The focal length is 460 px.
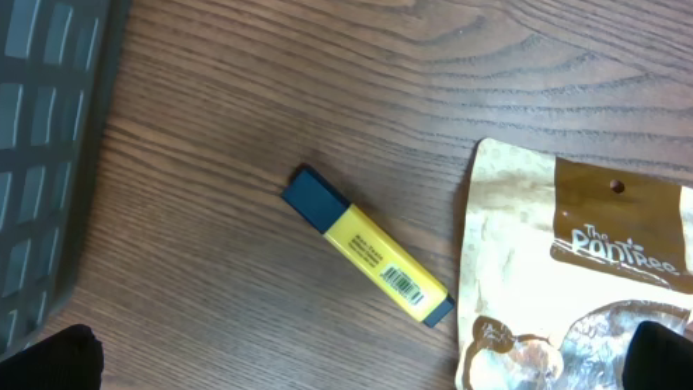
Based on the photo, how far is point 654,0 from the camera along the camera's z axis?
240mm

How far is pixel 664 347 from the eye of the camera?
0.273 feet

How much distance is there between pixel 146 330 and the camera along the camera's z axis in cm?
29.0

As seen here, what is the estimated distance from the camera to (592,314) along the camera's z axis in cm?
23.5

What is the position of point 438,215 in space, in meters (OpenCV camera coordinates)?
(0.053, 0.012, 0.265)

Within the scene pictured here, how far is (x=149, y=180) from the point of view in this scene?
27.5 cm

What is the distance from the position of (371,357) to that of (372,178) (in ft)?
0.361

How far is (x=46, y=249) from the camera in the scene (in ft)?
0.755

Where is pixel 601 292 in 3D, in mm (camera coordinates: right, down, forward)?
(128, 49, 229)

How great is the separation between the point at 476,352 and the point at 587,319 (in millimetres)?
61

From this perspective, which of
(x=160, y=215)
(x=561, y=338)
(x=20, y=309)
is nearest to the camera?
(x=20, y=309)

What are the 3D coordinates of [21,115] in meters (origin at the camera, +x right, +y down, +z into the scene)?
(-0.131, -0.032, 0.181)

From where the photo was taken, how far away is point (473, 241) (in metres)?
0.246

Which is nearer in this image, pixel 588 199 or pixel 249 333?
pixel 588 199

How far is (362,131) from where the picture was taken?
261mm

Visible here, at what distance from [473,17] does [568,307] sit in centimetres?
16.3

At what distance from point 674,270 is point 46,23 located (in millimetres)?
305

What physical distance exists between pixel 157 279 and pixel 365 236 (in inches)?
5.35

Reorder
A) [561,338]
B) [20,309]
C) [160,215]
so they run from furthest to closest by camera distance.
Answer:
1. [160,215]
2. [561,338]
3. [20,309]

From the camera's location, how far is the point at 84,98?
8.91 inches

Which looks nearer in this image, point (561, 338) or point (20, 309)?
point (20, 309)

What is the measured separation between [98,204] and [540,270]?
0.259 meters

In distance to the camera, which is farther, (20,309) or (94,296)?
(94,296)
